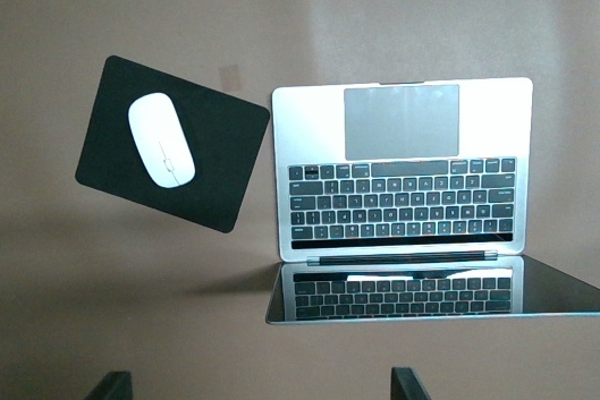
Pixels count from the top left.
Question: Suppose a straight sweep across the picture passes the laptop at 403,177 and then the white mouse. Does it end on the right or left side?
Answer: left

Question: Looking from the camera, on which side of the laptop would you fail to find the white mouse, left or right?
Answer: right

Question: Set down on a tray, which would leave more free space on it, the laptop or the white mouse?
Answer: the white mouse

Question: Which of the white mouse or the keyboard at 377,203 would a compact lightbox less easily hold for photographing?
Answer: the keyboard

